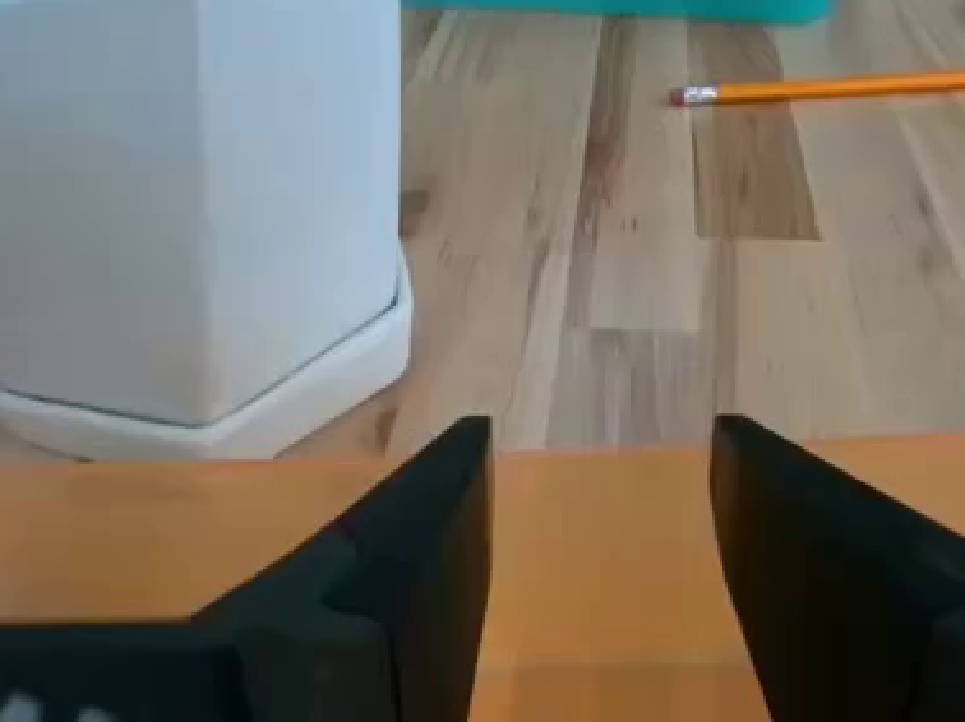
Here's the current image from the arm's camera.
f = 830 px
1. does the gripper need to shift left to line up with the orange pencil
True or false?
False.
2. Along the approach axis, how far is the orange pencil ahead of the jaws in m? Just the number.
0.286
